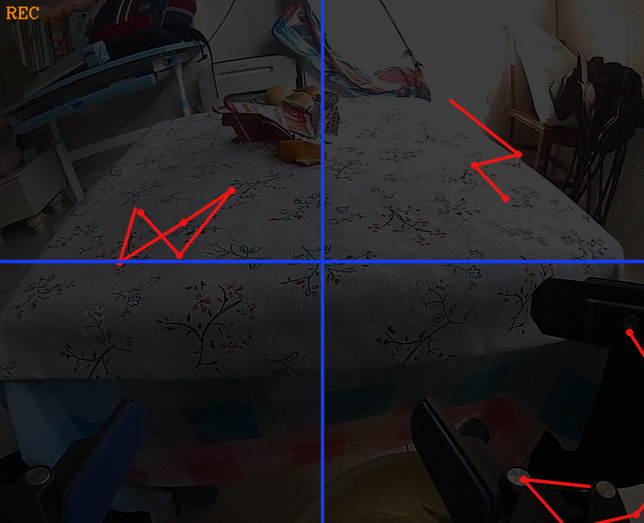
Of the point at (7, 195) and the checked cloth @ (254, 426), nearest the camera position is the checked cloth @ (254, 426).
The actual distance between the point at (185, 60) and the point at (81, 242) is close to 114.1 cm.
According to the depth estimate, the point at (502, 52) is 119.3 cm from the camera.
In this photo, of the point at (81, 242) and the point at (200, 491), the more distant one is the point at (200, 491).
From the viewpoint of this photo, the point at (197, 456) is 28.1 cm away.
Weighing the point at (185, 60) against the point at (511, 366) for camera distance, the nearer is the point at (511, 366).
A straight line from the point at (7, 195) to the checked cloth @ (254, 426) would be 152.0 cm long.
